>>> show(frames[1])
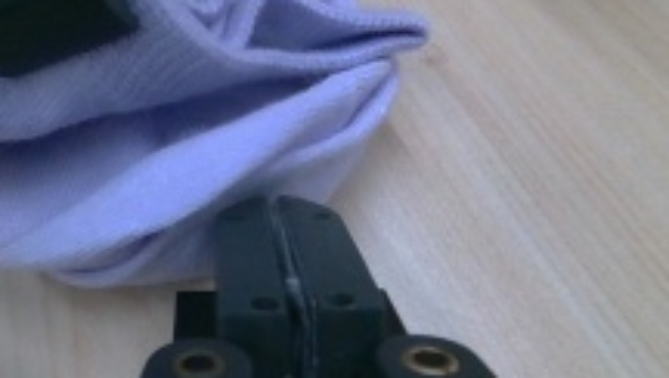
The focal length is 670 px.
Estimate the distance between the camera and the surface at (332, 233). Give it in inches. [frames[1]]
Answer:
3.4 in
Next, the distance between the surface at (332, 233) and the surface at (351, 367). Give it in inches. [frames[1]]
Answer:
0.8 in
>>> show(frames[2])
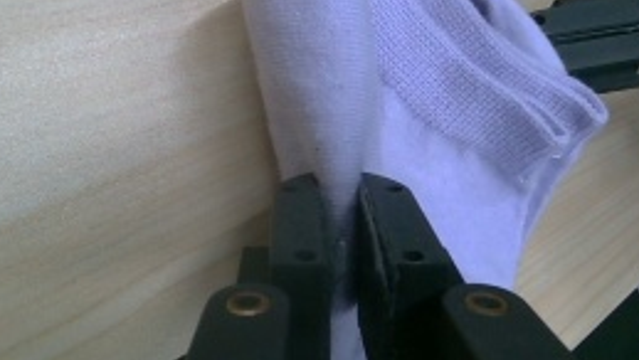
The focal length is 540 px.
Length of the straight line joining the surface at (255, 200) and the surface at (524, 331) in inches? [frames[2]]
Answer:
2.9 in
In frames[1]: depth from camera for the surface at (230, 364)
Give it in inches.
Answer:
2.5 in
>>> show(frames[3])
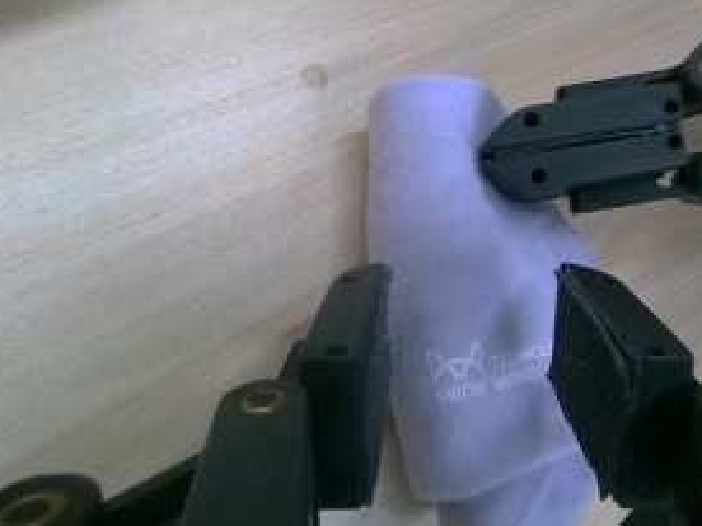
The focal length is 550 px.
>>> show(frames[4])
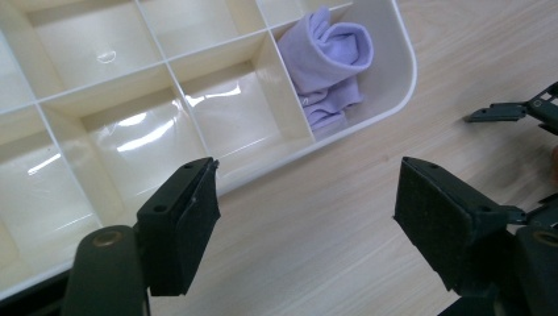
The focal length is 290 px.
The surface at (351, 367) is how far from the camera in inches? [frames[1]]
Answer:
2.8 in
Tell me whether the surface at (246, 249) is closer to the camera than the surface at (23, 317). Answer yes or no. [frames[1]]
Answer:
yes
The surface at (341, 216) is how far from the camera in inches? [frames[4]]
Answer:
8.8 in
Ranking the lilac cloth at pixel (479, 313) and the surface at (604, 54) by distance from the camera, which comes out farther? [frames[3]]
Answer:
the surface at (604, 54)
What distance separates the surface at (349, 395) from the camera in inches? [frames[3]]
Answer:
2.8 in
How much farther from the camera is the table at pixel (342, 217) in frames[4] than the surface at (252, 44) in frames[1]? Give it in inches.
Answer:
4.5 in
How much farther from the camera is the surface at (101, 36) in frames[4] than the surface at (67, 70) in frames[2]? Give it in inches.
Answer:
2.6 in
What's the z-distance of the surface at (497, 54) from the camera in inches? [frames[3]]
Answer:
5.9 in
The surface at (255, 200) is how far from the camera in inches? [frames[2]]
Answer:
5.0 in
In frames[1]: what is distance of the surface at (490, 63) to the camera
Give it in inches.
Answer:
5.8 in
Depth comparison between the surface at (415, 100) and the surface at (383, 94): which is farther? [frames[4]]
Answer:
the surface at (415, 100)
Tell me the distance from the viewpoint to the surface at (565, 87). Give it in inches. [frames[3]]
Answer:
4.3 in
